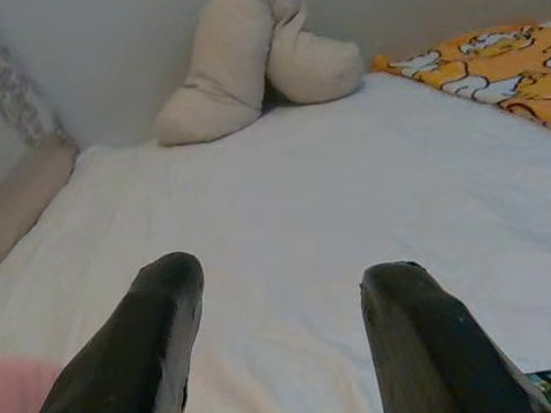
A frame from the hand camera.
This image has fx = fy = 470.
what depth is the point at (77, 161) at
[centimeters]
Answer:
Roughly 113.5 cm from the viewpoint.
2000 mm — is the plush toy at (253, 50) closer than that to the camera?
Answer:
yes
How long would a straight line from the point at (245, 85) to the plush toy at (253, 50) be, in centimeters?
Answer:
Roughly 7.4 cm.
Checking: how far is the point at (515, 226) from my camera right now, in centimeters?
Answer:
Depth: 47.6 cm.
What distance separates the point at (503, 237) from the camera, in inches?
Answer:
18.2 in, roughly.
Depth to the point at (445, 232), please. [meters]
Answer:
About 0.492 m.
